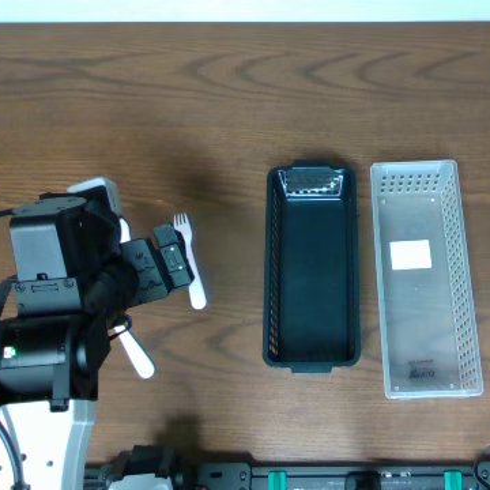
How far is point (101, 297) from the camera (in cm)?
53.3
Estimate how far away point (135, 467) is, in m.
0.685
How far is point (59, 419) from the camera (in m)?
0.426
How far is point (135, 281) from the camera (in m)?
0.600
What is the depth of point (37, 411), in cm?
42.7
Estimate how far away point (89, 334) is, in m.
0.460
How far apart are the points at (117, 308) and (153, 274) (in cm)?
6.1
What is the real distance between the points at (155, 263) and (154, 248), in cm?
1.5
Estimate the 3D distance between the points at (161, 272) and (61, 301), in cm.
13.1
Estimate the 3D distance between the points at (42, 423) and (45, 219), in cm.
14.9
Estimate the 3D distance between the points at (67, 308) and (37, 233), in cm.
6.3
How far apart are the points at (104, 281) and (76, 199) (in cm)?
7.8
